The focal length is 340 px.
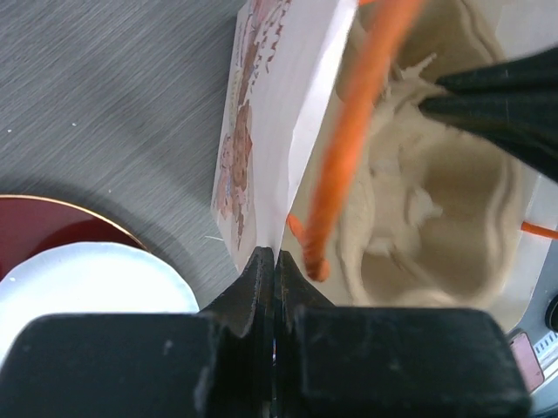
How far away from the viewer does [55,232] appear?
0.345 meters

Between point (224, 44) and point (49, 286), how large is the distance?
302 mm

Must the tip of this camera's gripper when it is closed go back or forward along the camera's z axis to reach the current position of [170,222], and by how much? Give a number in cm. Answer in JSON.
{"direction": "forward", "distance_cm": 23.8}

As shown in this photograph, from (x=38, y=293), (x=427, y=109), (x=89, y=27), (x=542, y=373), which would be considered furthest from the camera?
(x=542, y=373)

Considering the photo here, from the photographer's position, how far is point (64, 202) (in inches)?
12.93

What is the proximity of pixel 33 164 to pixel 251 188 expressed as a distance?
28.3 centimetres

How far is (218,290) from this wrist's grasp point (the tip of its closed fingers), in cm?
29.9

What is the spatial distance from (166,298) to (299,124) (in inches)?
12.40

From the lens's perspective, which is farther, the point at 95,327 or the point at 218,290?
the point at 218,290

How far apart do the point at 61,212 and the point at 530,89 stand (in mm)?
378

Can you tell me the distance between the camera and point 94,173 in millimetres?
351

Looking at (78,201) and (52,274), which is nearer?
(52,274)

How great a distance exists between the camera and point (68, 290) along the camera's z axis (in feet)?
1.151

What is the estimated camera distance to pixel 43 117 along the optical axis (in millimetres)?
325

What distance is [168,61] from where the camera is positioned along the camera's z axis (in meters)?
0.341

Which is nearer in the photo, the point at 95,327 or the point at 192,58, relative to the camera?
the point at 95,327

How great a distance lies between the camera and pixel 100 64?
1.068ft

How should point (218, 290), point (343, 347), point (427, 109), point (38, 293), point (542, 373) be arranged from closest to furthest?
point (343, 347), point (427, 109), point (38, 293), point (218, 290), point (542, 373)

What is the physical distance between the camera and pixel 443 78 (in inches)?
5.70

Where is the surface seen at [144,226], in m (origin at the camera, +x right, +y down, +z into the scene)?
(-0.151, 0.018, 0.380)

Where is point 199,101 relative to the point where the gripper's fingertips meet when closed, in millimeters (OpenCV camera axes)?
(-81, -134, 210)

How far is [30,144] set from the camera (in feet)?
1.075

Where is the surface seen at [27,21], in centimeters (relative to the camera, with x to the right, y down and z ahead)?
(-22.4, -16.8, 30.1)

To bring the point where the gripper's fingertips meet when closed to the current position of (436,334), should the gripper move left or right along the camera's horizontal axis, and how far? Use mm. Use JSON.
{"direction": "right", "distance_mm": 19}

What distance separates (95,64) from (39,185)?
0.133m

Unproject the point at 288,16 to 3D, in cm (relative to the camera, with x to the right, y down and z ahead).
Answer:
(0.4, -8.2, 14.3)

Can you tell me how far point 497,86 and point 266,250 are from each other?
0.356ft
